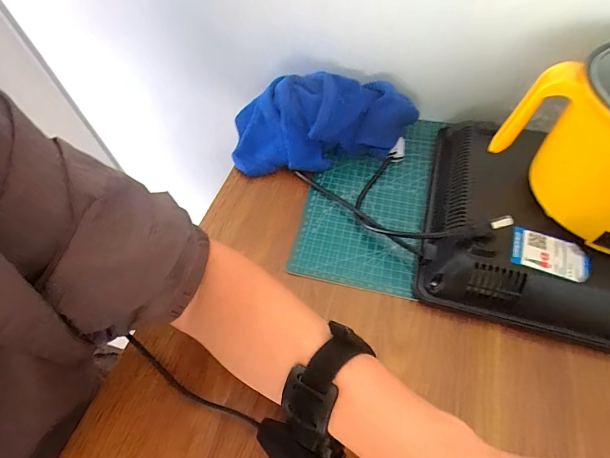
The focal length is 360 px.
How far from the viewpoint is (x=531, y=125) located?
496 mm

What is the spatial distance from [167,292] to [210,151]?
18.35 inches

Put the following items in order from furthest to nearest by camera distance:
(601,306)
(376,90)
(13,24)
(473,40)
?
(13,24) > (376,90) > (473,40) > (601,306)

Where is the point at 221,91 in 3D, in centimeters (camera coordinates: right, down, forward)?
(-13.2, -21.9, 57.5)

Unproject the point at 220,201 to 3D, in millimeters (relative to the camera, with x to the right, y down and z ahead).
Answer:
(-110, -35, 469)

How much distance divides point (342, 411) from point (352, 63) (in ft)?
1.324

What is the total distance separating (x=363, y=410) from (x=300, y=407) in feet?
0.140

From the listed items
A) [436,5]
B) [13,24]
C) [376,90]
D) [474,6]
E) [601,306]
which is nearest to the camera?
[436,5]

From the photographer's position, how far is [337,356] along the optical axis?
9.41 inches

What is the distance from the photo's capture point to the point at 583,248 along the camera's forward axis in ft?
1.134

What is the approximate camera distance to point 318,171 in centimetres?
47.5

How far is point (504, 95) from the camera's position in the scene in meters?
0.534

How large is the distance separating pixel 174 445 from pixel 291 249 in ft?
0.696

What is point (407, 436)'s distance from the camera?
7.90 inches

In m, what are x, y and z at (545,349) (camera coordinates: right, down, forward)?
(0.228, 0.114, 0.343)

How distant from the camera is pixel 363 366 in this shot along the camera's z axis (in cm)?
23.2

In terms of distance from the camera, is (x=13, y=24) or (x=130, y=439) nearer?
(x=130, y=439)

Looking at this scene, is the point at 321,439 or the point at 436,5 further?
the point at 436,5

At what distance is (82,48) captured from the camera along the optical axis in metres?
0.624

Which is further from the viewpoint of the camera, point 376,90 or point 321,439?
point 376,90

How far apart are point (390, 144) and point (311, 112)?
4.58 inches

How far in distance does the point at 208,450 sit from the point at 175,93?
0.557m

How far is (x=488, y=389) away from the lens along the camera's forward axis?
13.25 inches
